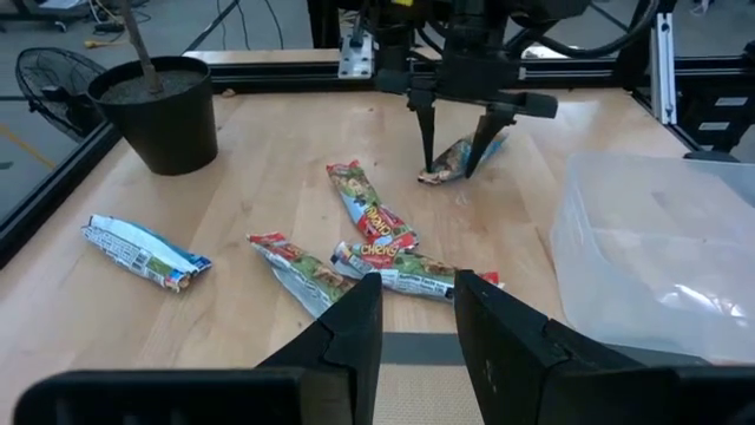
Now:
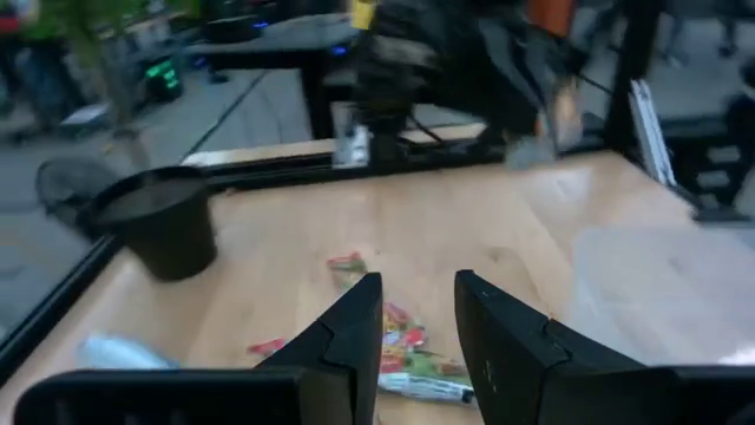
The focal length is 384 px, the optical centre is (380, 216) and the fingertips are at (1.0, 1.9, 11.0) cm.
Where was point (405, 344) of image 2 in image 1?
[397, 246]
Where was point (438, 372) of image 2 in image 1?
[425, 271]
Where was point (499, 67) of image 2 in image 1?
out of view
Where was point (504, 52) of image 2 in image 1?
out of view
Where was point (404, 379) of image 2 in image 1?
[393, 275]
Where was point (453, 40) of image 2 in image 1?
out of view
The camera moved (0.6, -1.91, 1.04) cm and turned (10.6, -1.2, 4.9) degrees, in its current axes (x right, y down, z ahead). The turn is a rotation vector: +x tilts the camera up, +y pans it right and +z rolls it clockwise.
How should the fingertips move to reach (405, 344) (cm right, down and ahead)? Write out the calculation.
In image 1: (397, 246)
Lens distortion: small
With the camera's turn undone = (397, 246) rotated by (-10.6, 1.2, -4.9) degrees = (411, 317)
Disparity in y = 317 - 344 = -27 px
Pixels from centre = 317 - 216 = 101 px
Depth = (focal length * move down - pixels from centre * move ahead) / disparity = (384 * (-1.91) - 101 * 1.04) / (-27) = (-733.44 - 105.04) / (-27) = -838.48 / (-27) = 31.1 cm
Right of the camera = (x - centre x) * depth / focal length = (405 - 380) * 31.1 / 384 = 2.0 cm
Down from the camera = (y - centre y) * depth / focal length = (344 - 216) * 31.1 / 384 = 10.4 cm
Offset = (right, down, depth) - fingertips = (2.0, 10.4, 31.1) - (1.0, 1.9, 11.0) = (1.0, 8.5, 20.1) cm
Would closing now pinch that exact spot? no
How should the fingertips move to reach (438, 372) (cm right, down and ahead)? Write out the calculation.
In image 1: (425, 271)
Lens distortion: small
With the camera's turn undone = (425, 271) rotated by (-10.6, 1.2, -4.9) degrees = (443, 342)
Disparity in y = 342 - 372 = -30 px
Pixels from centre = 342 - 216 = 126 px
Depth = (focal length * move down - pixels from centre * move ahead) / disparity = (384 * (-1.91) - 126 * 1.04) / (-30) = (-733.44 - 131.04) / (-30) = -864.48 / (-30) = 28.8 cm
Right of the camera = (x - centre x) * depth / focal length = (438 - 380) * 28.8 / 384 = 4.4 cm
Down from the camera = (y - centre y) * depth / focal length = (372 - 216) * 28.8 / 384 = 11.7 cm
Offset = (right, down, depth) - fingertips = (4.4, 11.7, 28.8) - (1.0, 1.9, 11.0) = (3.4, 9.8, 17.8) cm
Would closing now pinch that exact spot? no
